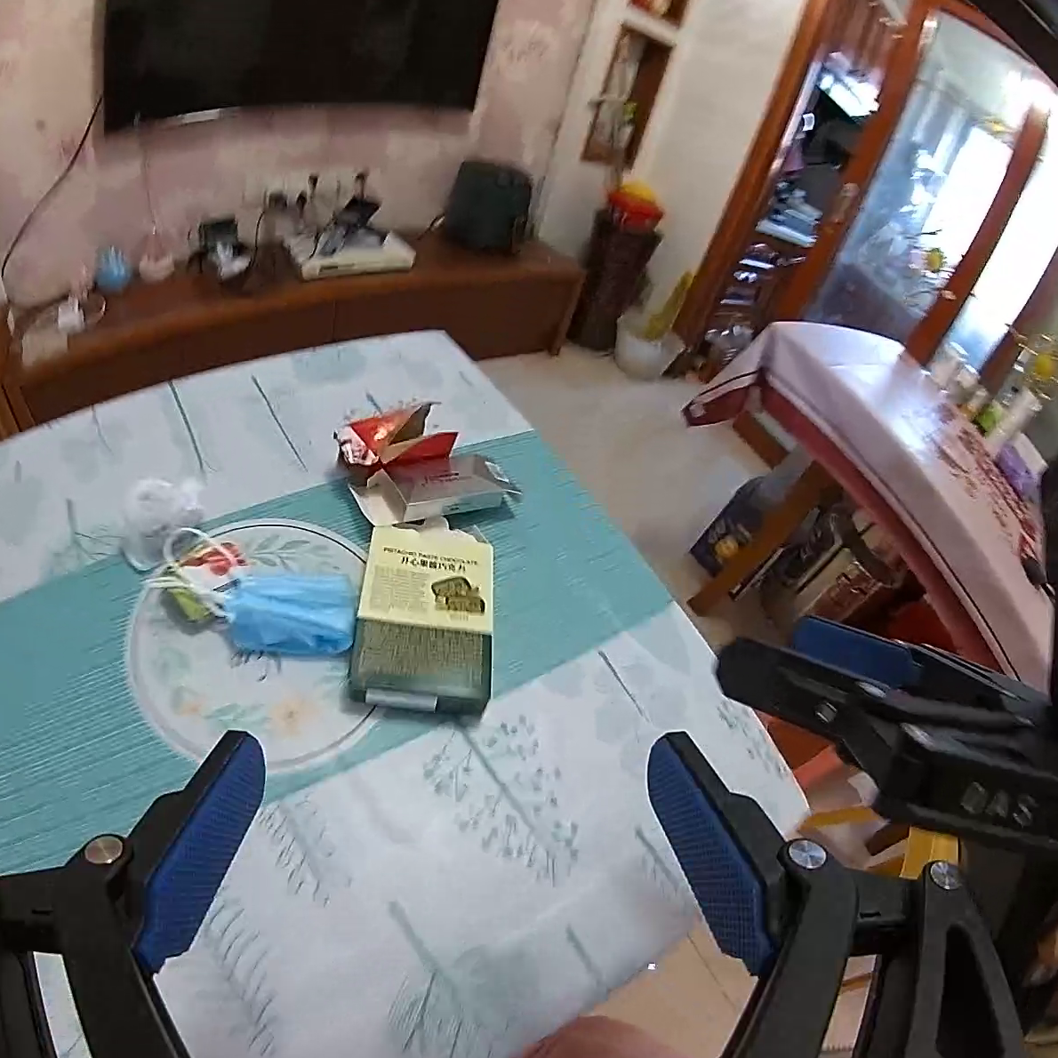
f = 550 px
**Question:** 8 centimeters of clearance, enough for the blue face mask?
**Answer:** Yes.

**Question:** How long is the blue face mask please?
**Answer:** Roughly 9.1 centimeters.

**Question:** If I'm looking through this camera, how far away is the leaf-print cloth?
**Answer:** Roughly 29.5 centimeters.

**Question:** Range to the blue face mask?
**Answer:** Roughly 34.9 centimeters.

